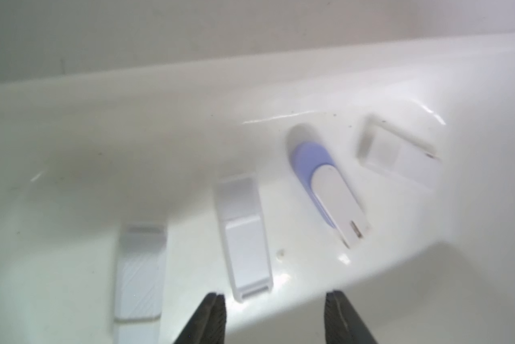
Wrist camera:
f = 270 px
(1) Should the TCP slide left or right to align with the blue-and-white drive @ (327, 189)?
Solution: right
(2) Between the plain white drive @ (246, 235) and the ribbed white drive @ (142, 273), which lies closer to the gripper fingers?
Solution: the plain white drive
(3) Is the blue-and-white drive @ (327, 189) still farther away than 2 centimetres along the line the tool tip is pointing? Yes or no?
Solution: yes
